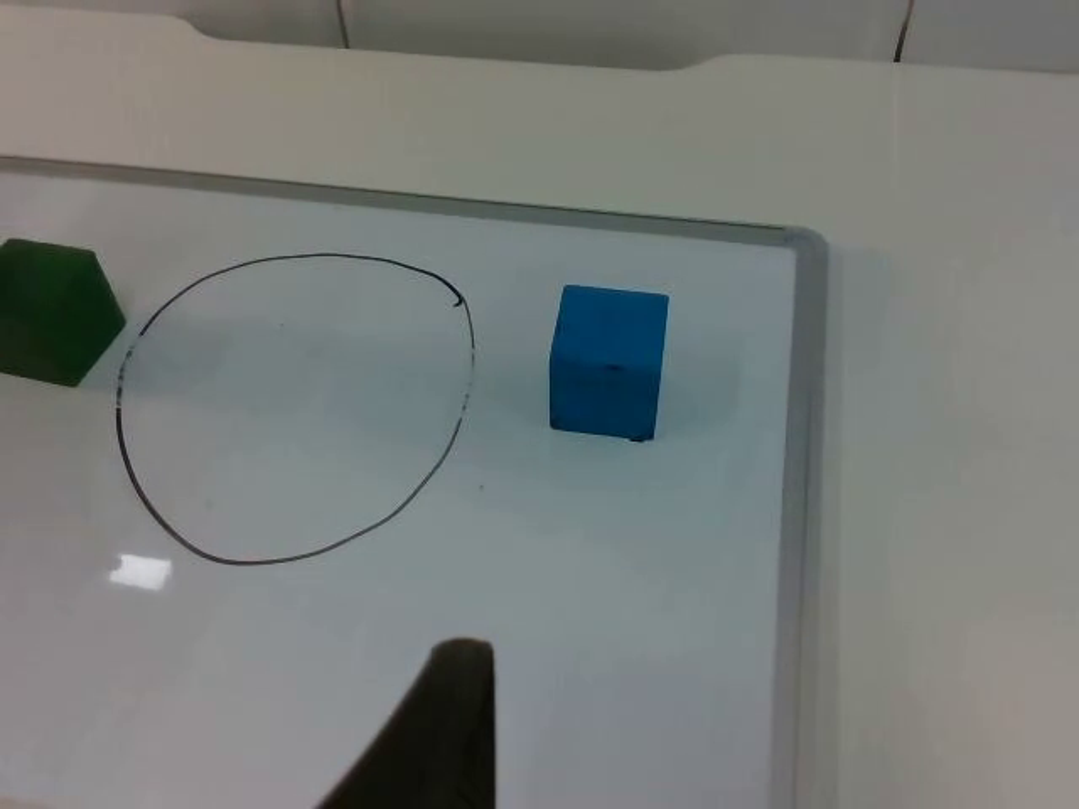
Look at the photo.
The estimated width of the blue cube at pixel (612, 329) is 48 mm.
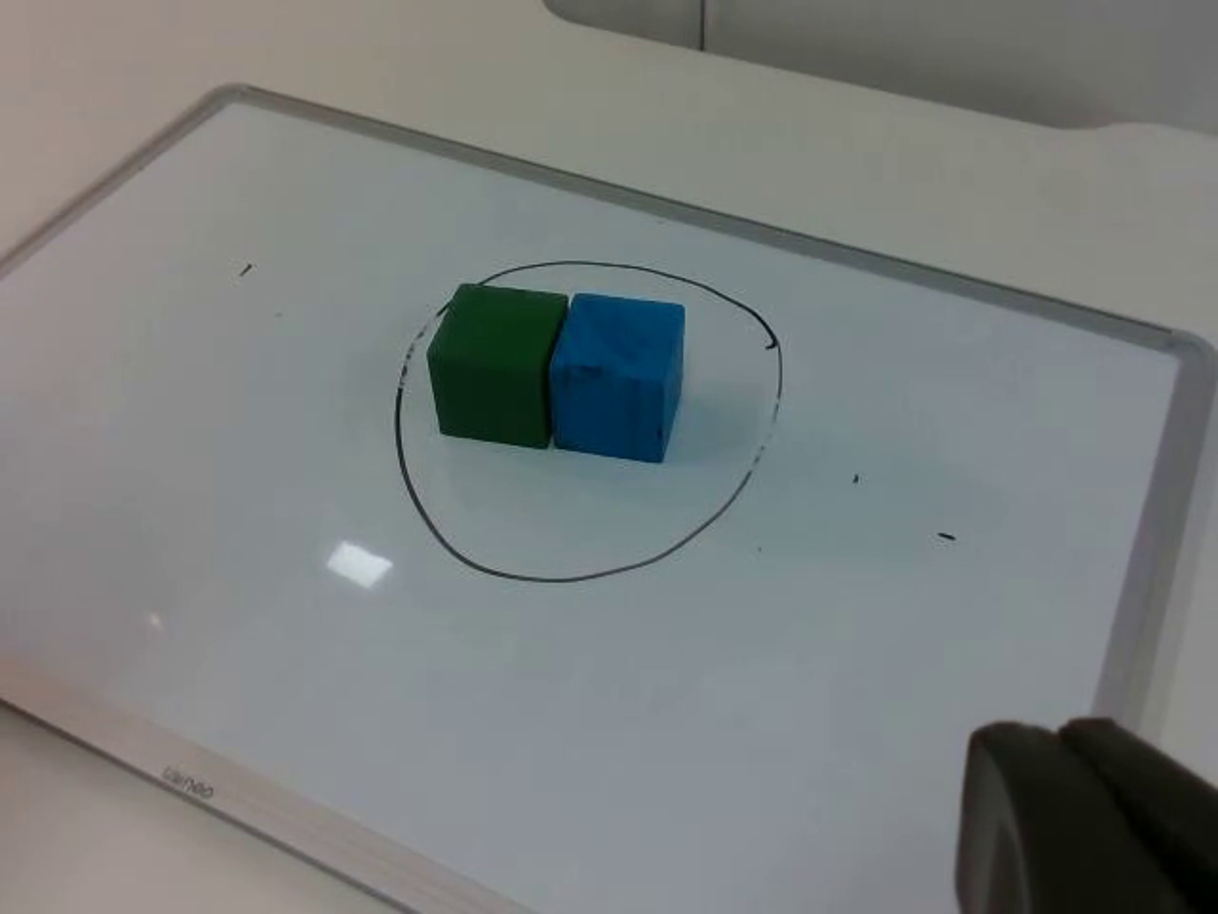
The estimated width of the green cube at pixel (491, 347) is 50 mm.
